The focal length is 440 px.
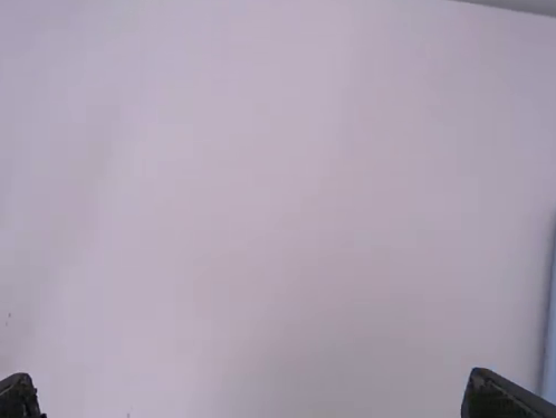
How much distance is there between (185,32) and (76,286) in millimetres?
212

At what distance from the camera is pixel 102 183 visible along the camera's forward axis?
0.31 m

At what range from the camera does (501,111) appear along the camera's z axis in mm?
329

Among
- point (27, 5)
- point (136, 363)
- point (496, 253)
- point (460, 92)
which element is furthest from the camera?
point (27, 5)

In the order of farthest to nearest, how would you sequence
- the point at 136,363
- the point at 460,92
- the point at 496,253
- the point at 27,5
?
the point at 27,5 → the point at 460,92 → the point at 496,253 → the point at 136,363

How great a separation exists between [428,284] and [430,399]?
7.1 cm

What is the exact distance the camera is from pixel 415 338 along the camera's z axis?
276mm

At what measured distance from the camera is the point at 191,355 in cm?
27.1

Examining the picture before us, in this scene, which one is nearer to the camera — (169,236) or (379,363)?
(379,363)

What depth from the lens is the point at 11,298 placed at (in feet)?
0.92

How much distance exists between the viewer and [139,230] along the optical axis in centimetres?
29.7

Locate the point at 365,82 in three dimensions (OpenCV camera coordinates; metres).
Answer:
(0.065, -0.094, 0.336)

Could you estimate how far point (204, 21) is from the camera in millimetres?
353

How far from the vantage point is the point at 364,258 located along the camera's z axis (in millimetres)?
293

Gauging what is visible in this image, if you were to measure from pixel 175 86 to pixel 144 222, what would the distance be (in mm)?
109

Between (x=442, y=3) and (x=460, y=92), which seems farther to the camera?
(x=442, y=3)

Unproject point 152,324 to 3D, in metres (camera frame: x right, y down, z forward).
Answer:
(-0.082, 0.075, 0.277)

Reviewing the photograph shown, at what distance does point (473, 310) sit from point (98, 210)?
25.9 cm

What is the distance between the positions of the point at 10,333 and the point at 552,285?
353 millimetres

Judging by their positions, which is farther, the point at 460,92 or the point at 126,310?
the point at 460,92

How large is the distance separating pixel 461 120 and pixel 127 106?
0.804ft

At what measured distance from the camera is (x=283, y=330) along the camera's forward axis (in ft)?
0.91

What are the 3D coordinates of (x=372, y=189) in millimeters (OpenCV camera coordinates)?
(65, -13, 308)
